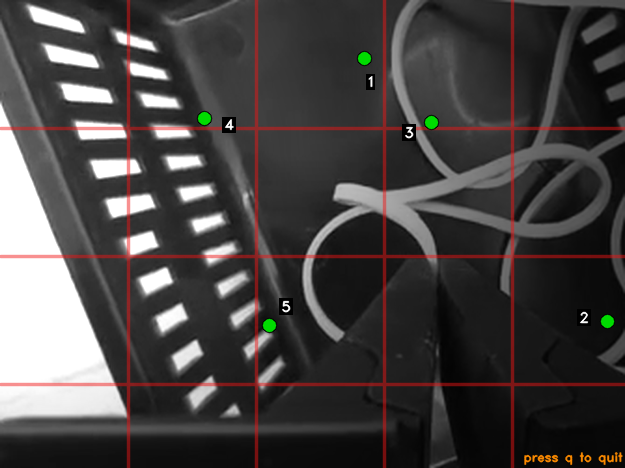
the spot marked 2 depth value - 13.8 centimetres
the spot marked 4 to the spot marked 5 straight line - 5.0 centimetres
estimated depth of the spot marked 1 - 13.9 centimetres
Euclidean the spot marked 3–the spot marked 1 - 2.1 centimetres
